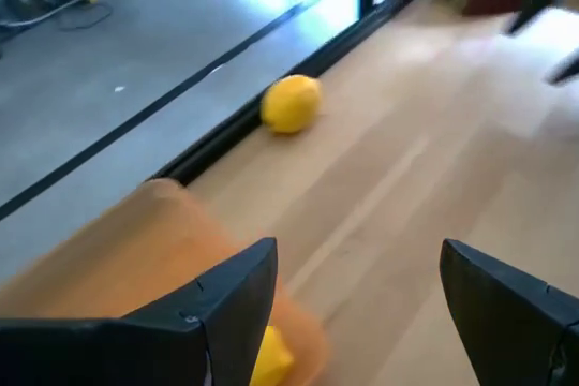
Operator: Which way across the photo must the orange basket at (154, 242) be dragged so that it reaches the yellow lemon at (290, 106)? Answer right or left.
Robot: right
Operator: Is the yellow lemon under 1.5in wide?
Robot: no
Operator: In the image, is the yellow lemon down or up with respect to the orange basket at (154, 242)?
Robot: up
